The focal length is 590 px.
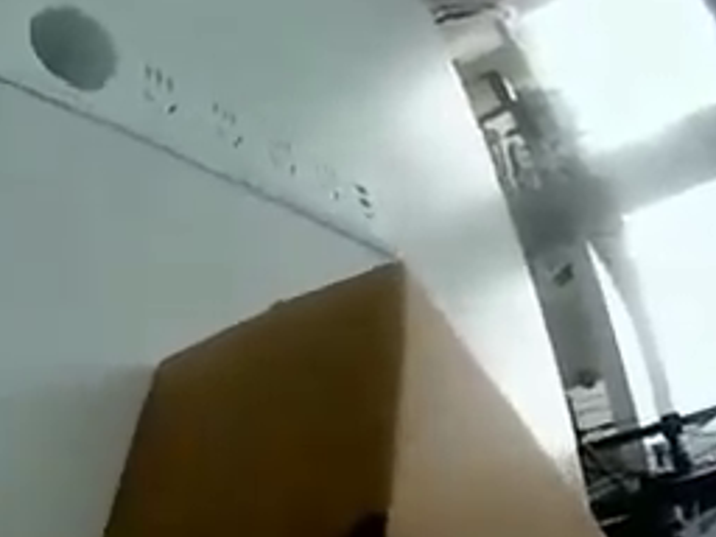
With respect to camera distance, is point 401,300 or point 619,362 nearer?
point 401,300

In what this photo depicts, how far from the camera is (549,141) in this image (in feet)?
13.23

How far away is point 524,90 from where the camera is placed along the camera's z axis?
4.08 meters

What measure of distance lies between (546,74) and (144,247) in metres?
4.66

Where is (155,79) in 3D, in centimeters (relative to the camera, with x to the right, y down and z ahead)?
(-10.1, -9.7, 27.7)

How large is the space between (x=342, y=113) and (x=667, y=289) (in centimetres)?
405.7

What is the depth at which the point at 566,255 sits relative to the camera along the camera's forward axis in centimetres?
231.0

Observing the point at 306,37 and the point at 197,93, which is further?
the point at 306,37

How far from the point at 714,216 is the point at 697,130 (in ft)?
2.23

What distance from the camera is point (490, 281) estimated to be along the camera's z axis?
2.187 feet

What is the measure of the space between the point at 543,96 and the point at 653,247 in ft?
4.50

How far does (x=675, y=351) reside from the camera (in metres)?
3.75

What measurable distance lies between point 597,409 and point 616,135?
2.42 meters

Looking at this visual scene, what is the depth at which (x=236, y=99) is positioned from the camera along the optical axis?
13.25 inches

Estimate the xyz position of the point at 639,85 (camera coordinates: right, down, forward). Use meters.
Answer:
(2.208, -1.459, 4.102)

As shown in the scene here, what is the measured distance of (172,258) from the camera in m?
0.24

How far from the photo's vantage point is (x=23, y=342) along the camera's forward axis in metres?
0.17

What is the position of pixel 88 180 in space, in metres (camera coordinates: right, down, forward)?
(-0.106, -0.037, 0.216)

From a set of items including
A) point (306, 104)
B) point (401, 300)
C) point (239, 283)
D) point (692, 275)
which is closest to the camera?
point (401, 300)

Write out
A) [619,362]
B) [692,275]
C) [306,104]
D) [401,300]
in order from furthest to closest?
[692,275], [619,362], [306,104], [401,300]

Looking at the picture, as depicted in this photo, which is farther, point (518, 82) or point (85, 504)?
point (518, 82)

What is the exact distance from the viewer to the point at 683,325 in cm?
375.6

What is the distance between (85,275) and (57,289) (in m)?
0.01
